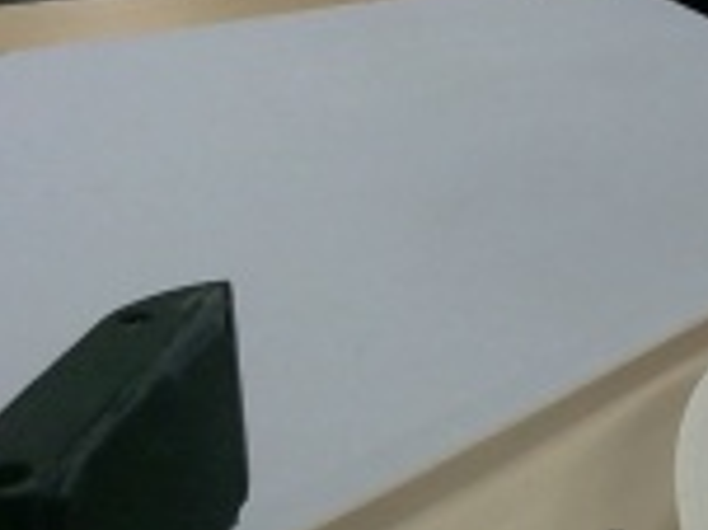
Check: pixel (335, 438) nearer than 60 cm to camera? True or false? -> true
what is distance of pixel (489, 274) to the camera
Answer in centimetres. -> 36.7 cm
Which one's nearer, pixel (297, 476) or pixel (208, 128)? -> pixel (297, 476)
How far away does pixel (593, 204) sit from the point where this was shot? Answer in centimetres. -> 41.5 cm
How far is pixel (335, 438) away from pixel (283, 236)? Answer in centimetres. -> 10.1 cm
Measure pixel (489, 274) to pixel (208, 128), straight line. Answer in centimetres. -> 14.0 cm
